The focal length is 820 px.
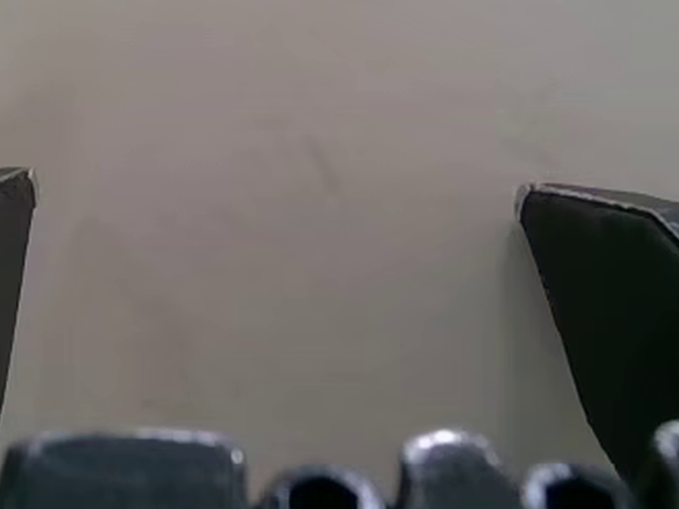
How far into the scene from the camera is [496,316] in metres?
0.11

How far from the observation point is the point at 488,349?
0.11m

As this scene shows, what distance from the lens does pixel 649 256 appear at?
0.08 m

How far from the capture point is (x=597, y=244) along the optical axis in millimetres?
90

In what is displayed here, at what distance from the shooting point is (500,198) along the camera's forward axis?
11.5cm
